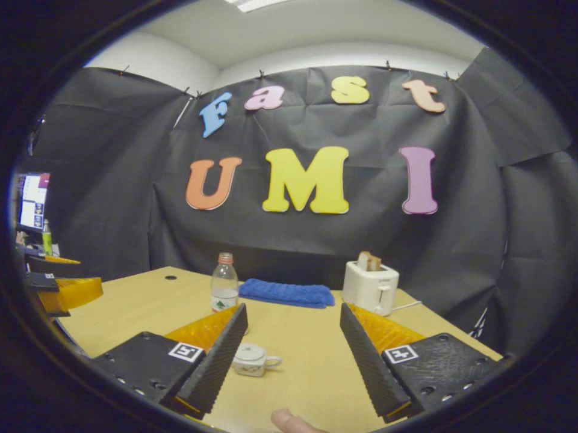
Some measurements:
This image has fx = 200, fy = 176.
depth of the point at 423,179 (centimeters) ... 58.5
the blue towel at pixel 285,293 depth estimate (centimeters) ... 65.6
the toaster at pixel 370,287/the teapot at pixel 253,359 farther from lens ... toaster
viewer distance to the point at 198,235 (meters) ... 0.866
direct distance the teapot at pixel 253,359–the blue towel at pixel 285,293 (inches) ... 17.4
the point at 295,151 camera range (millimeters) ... 791
